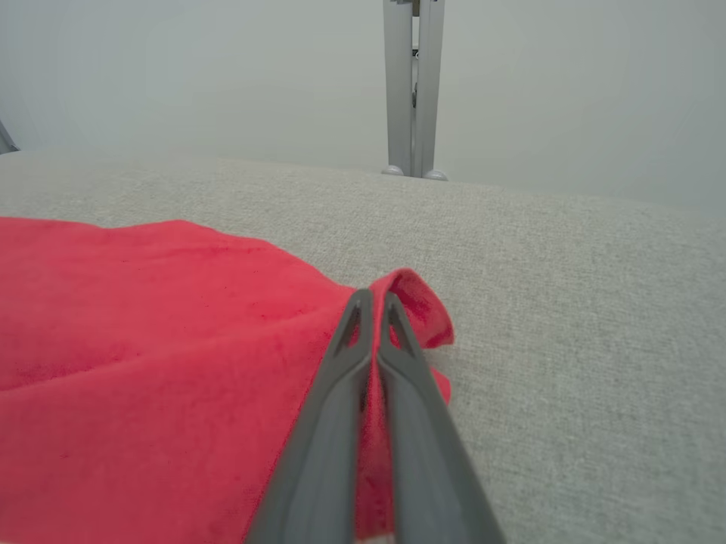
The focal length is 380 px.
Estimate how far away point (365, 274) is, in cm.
20.3
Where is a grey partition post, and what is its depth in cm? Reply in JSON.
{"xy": [413, 99], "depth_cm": 54.3}
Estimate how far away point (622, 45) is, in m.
0.424
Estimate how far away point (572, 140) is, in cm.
50.3
